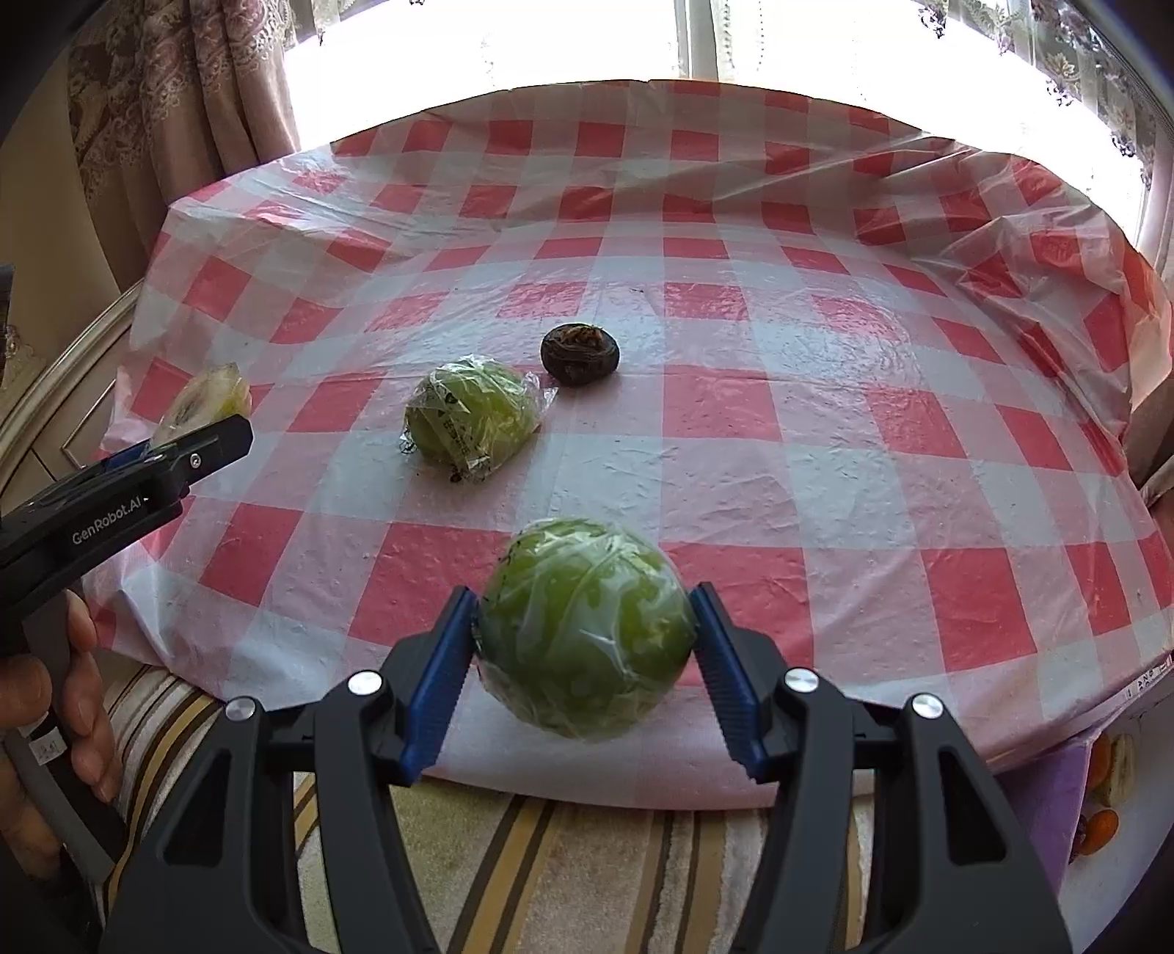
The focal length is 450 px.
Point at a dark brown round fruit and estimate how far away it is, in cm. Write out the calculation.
Location: (579, 352)
Edges: (540, 355), (619, 355)
Size in pixels = 619 - 540 = 79 px
True size ≈ 4.1 cm
Distance = focal length * true size / size in pixels = 450 * 4.1 / 79 = 23.4 cm
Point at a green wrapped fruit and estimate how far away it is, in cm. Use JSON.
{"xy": [585, 635], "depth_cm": 9.1}
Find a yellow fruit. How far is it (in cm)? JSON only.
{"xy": [205, 400], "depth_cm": 14.6}
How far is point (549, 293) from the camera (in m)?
0.32
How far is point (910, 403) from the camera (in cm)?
20.8
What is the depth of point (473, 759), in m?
0.12
